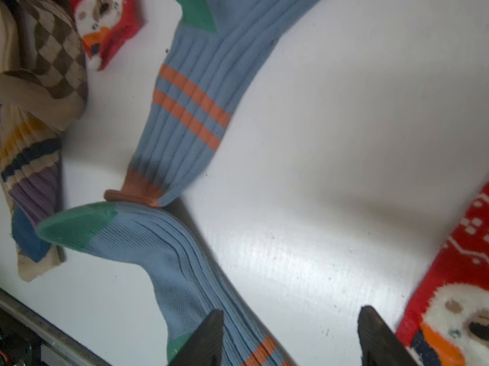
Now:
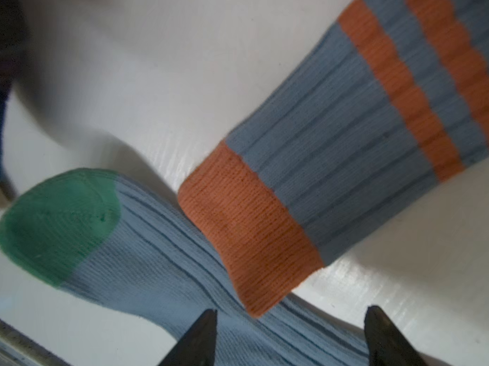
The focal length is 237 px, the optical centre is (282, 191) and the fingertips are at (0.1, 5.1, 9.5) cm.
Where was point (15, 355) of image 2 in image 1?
[64, 353]
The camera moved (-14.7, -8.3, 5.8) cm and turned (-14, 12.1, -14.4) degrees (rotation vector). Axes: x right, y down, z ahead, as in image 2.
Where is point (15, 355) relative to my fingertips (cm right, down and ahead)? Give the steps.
Same point in image 1: (64, 353)
Lens distortion: small
Without the rotation = (64, 353) rotated by (14, -12.1, 14.4) degrees = (-51, 239)
Parallax in y = 239 - 355 = -116 px
Pixels from centre = 239 - 191 = 48 px
Depth = (focal length · move down - pixels from centre · move ahead) / parallax = (237 · (-8.3) - 48 · 5.8) / (-116) = (-1967.1 - 278.4) / (-116) = -2245.5 / (-116) = 19.4 cm
Right of the camera ≈ -21.9 cm
Down from the camera ≈ 12.6 cm
From the fingertips = (right, down, depth) - fingertips = (-21.9, 12.6, 19.4) - (0.1, 5.1, 9.5) = (-22.0, 7.5, 9.9) cm
Between the fingers? no
